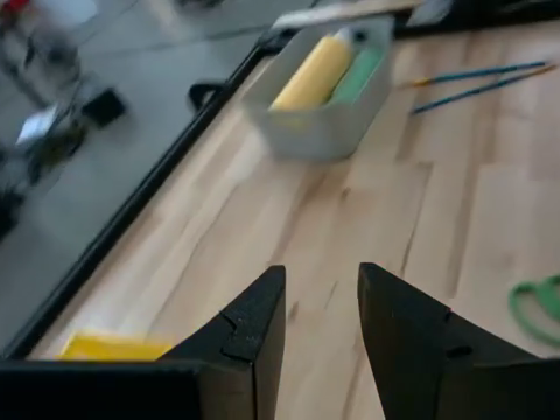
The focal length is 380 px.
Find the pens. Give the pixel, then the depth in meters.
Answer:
(477, 90), 0.449 meters

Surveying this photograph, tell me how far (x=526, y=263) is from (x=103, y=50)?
5.313 m

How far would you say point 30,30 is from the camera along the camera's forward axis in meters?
3.841

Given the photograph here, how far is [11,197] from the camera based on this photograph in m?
2.681

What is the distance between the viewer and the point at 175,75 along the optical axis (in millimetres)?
3351

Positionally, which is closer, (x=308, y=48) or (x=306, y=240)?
(x=306, y=240)

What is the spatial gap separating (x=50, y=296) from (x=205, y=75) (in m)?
2.960

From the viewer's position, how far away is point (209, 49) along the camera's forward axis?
349.9cm

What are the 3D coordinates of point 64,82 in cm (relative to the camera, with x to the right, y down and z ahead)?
(-215.0, -127.7, 379.7)

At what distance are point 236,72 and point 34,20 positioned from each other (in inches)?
174.59

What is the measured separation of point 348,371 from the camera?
0.934 ft

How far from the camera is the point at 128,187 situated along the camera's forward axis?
7.650ft

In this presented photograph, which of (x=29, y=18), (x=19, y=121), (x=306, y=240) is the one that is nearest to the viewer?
(x=306, y=240)

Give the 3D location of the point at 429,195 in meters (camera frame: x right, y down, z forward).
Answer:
(0.148, -0.014, 0.370)

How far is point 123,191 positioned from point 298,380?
2270 mm

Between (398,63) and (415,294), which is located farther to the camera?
(398,63)

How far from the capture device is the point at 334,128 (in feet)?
1.352

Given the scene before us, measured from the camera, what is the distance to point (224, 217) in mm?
455
